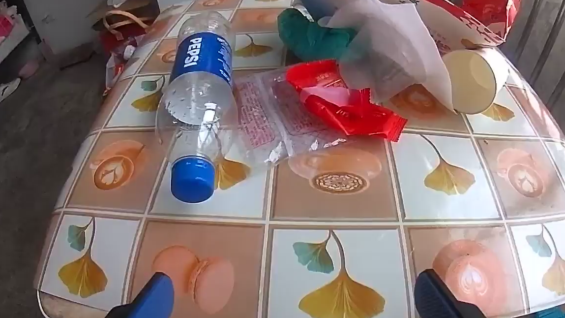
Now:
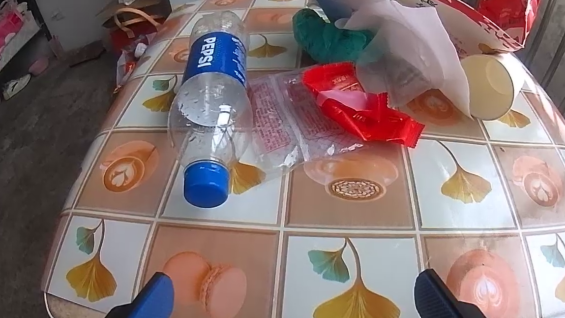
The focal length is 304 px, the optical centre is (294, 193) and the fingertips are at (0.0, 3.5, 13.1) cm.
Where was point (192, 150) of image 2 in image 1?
[179, 147]
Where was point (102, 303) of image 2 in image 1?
[93, 299]
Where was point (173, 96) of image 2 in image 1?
[160, 95]
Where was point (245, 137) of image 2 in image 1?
[230, 134]
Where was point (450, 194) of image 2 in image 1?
[433, 186]
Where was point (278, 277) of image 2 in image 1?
[264, 269]
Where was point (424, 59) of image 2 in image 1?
[406, 55]
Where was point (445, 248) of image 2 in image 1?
[429, 238]
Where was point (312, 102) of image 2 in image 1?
[296, 99]
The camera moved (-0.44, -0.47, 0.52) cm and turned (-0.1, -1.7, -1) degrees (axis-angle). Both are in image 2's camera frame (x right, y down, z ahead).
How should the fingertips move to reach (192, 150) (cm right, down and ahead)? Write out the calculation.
Match in image 1: (179, 147)
Lens distortion: small
Without the rotation = (179, 147) rotated by (0.1, 1.7, 1) degrees = (190, 145)
Shift in y = 145 − 150 = -5 px, too small to triangulate
Estimated depth ≈ 19.4 cm
Right of the camera ≈ -6.9 cm
Down from the camera ≈ -2.9 cm
Offset = (right, down, depth) − fingertips = (-6.9, -2.9, 19.4) − (0.0, 3.5, 13.1) = (-6.9, -6.4, 6.3) cm
Would closing now pinch that exact spot? no
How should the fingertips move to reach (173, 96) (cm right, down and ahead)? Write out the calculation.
Match in image 1: (160, 95)
Lens distortion: too large to triangulate
Estimated depth ≈ 30.4 cm
Right of the camera ≈ -13.4 cm
Down from the camera ≈ -10.7 cm
Offset = (right, down, depth) − fingertips = (-13.4, -10.7, 30.4) − (0.0, 3.5, 13.1) = (-13.4, -14.2, 17.3) cm
Would closing now pinch that exact spot? no
